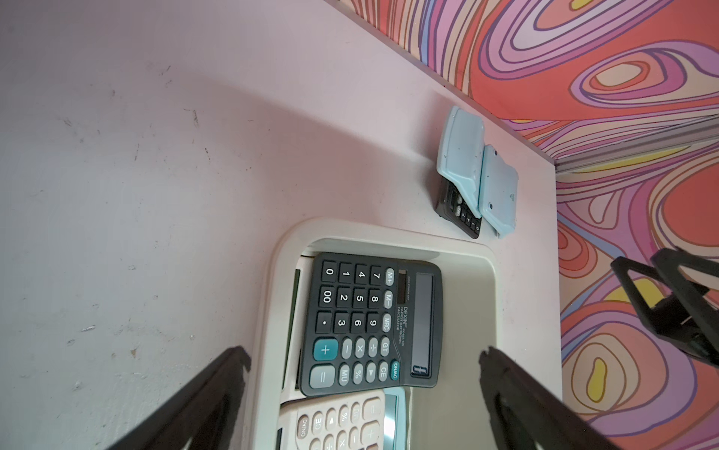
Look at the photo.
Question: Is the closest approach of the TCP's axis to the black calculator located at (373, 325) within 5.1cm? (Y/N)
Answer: N

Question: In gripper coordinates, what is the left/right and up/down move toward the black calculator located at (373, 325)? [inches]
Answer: right 0.5in, down 4.4in

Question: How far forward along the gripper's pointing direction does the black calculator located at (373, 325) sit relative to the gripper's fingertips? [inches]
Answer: roughly 4.6in

